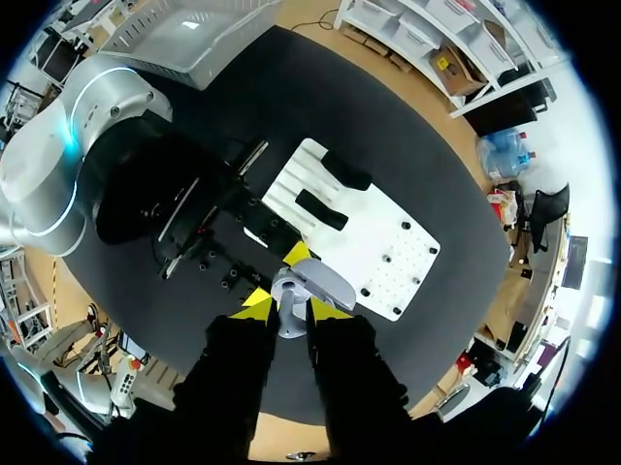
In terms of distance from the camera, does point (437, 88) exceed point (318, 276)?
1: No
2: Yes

2: Yes

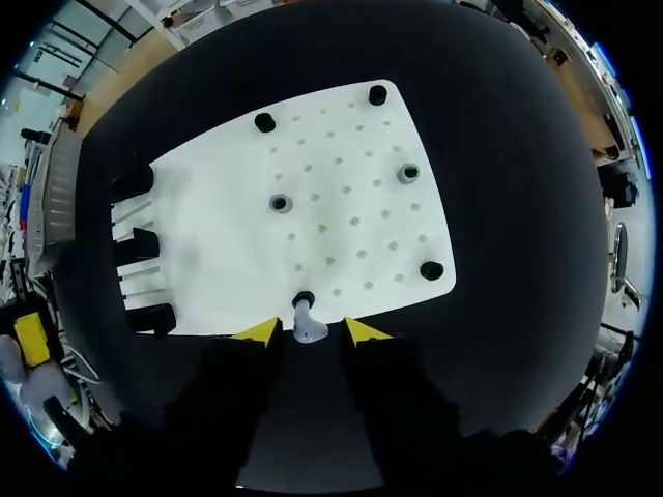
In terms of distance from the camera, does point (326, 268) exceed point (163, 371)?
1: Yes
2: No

2: No

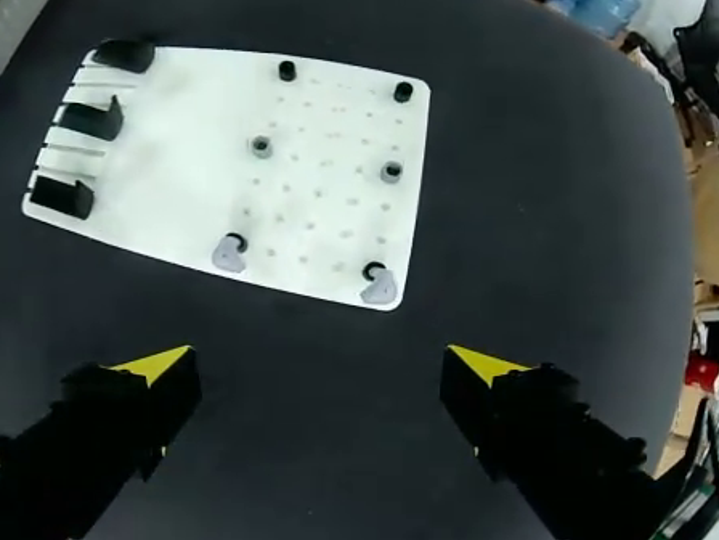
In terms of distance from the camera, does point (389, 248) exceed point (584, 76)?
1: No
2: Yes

1: No

